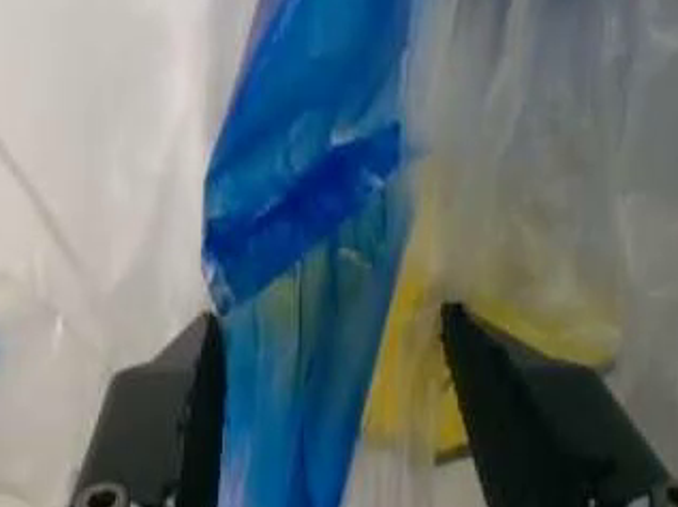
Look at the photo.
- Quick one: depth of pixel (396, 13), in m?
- 0.118 meters.
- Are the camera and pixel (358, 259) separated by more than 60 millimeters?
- Yes.
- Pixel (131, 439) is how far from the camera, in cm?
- 9.6 centimeters.
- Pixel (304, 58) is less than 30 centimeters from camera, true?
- Yes.
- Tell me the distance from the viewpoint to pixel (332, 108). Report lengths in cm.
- 11.7 centimeters.
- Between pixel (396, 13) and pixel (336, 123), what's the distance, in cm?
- 1.6 centimeters.
